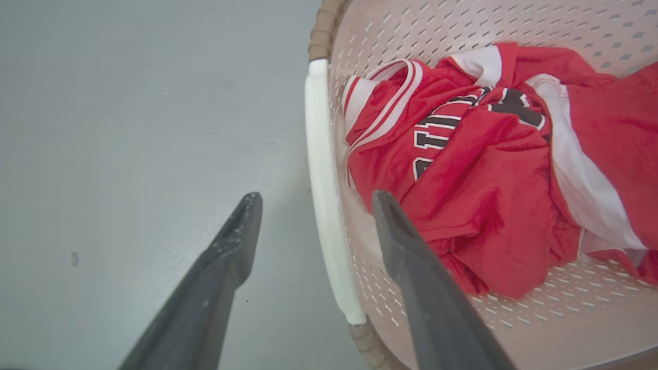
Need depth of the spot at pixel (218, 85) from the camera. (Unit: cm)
~29.4 centimeters
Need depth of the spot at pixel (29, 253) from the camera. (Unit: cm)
~29.0 centimeters
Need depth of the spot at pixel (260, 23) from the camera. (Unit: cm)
~29.3 centimeters
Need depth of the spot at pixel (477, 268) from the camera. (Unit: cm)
~21.6 centimeters
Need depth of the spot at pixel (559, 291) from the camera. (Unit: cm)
~21.4 centimeters
